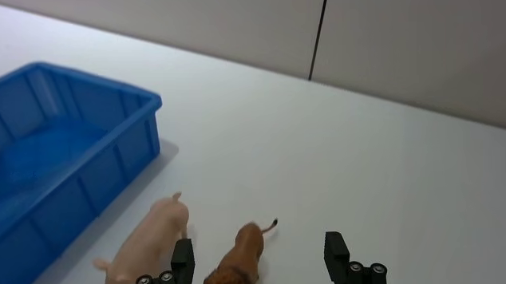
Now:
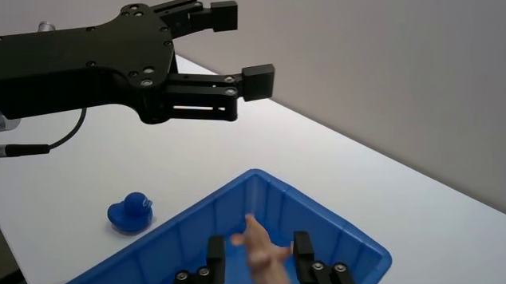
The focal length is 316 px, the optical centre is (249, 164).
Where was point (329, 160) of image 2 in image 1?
[141, 64]
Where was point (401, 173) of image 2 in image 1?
[208, 63]
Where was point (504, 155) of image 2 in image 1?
[273, 24]
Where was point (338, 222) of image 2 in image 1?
[116, 84]
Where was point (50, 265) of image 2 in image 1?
out of view
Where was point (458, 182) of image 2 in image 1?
[253, 60]
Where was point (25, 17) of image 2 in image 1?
out of view
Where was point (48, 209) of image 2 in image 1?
out of view
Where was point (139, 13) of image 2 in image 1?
out of view
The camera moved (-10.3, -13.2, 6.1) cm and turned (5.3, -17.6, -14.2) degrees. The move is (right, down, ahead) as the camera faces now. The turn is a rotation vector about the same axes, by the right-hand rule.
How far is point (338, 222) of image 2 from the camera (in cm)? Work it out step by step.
Same point in image 1: (116, 84)
Lens distortion: small
Without the rotation = (116, 84) rotated by (-5.3, 17.6, 14.2) degrees = (238, 103)
Disparity in y = 103 - 222 = -119 px
Pixels from centre = 103 - 164 = -61 px
Depth = (focal length * move down - pixels from centre * move ahead) / disparity = (316 * (-13.2) - (-61) * 6.1) / (-119) = (-4171.2 - (-372.1)) / (-119) = -3799.1 / (-119) = 31.9 cm
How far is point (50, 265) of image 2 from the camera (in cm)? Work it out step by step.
Same point in image 1: out of view, so can't triangulate
Depth ~ 34.8 cm
